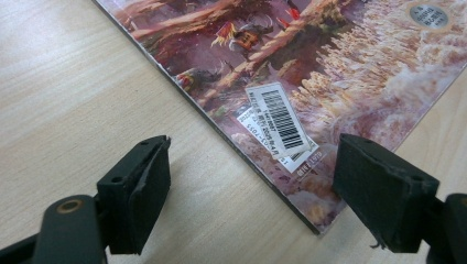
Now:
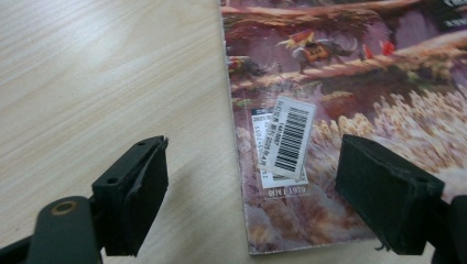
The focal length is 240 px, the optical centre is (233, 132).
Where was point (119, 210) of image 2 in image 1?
on the gripper
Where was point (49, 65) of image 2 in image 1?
out of view
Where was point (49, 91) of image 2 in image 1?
out of view
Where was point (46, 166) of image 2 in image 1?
out of view
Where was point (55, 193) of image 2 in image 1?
out of view
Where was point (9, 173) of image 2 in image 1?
out of view
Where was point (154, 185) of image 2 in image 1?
on the gripper
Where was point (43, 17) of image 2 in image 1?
out of view
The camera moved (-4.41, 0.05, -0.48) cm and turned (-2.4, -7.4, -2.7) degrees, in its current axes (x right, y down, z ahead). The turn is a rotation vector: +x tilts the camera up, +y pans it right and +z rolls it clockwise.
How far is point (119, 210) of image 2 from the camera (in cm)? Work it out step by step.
In image 1: it moves with the camera, so can't triangulate
Estimated depth ≈ 6.2 cm
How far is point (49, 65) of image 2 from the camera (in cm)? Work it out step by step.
In image 1: out of view, so can't triangulate
Estimated depth ≈ 14.4 cm
